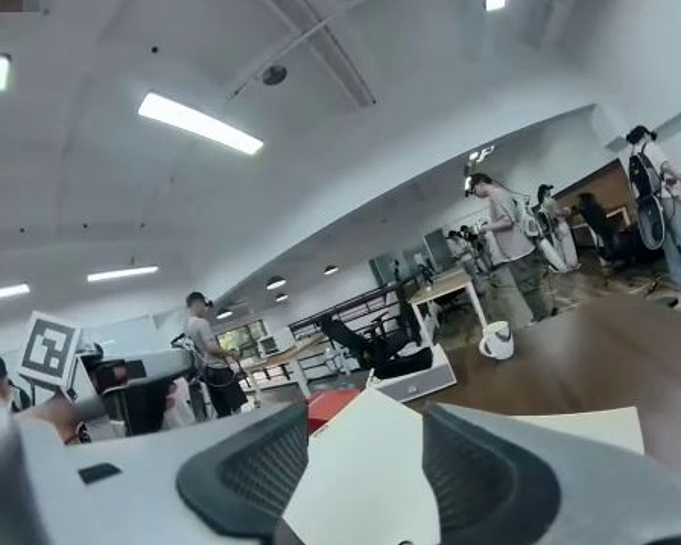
How far off is the spot at (336, 338) from whoever took this picture? [feet]

7.9

How far off is the spot at (380, 401) from whoever took this picture? [feet]

1.5

How far off is the spot at (198, 133) from whoever took this picture? [feet]

5.5

How far off is the spot at (391, 165) from whoever took this picture? [feet]

9.0

How far off is the spot at (408, 117) from whoever took this picture? [feet]

8.5

